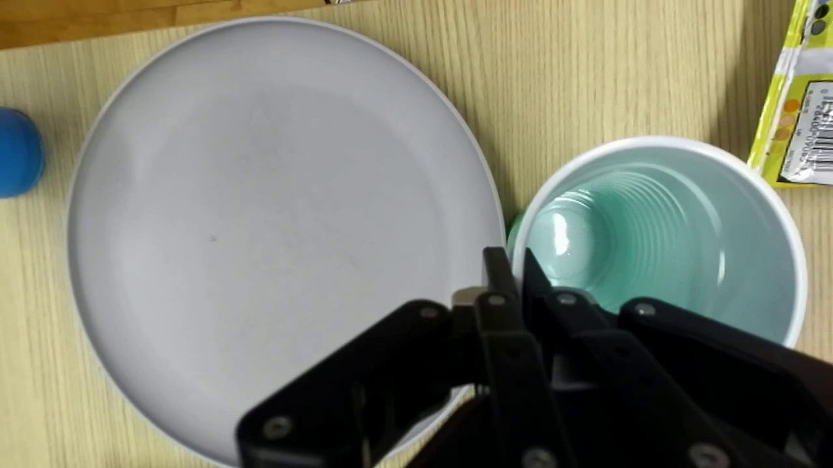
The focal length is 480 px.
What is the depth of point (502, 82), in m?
0.260
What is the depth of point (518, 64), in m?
0.258
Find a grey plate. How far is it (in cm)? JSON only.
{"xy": [279, 214], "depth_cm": 28.2}
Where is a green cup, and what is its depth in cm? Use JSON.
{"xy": [676, 227], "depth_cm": 20.3}
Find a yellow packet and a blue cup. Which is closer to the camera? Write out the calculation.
Yellow packet: at (798, 130), depth: about 21.1 cm
Blue cup: at (19, 153), depth: about 28.5 cm
Compare the depths: 21.1 < 28.5
Closer: yellow packet
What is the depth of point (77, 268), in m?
0.293
